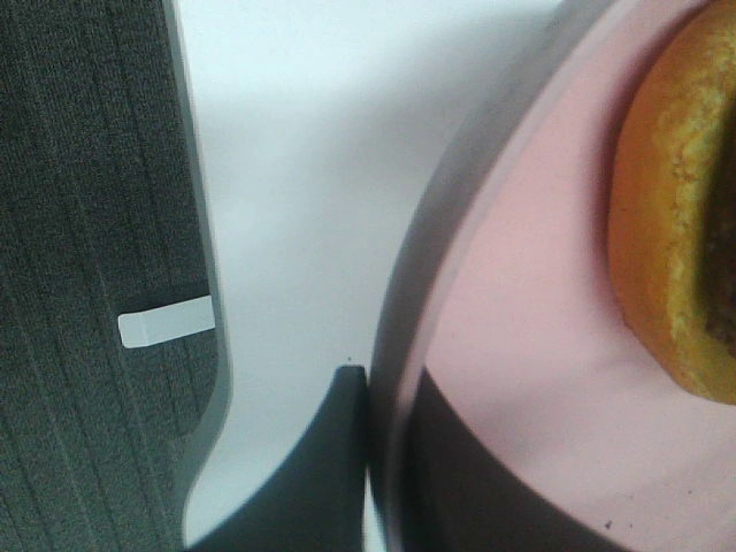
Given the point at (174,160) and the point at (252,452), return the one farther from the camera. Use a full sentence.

Ranking the point at (174,160) and the point at (252,452) by depth, the farther comes out as the point at (174,160).

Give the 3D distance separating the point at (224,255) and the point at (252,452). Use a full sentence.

The estimated distance from the point at (252,452) to the point at (224,255) is 3.1 inches.

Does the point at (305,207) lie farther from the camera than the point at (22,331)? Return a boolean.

False

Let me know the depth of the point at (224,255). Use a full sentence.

The z-distance from the camera to the point at (224,255) is 7.2 inches.

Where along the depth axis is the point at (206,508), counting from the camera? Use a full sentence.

The distance from the camera to the point at (206,508) is 8.4 inches.

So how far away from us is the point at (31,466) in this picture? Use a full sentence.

Judging by eye, the point at (31,466) is 37.5 inches from the camera.

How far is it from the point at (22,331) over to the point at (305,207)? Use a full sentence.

Measured in 3D, the distance from the point at (22,331) to the point at (305,207) is 33.5 inches.

